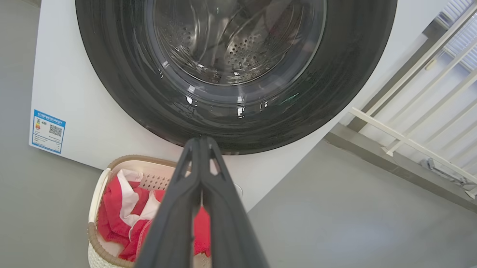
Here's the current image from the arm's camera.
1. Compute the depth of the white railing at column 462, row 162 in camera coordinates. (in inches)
about 53.0 in
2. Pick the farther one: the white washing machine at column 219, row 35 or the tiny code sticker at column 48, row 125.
the tiny code sticker
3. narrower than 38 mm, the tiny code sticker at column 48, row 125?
no
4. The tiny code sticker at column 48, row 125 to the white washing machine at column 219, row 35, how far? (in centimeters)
about 39.5 cm
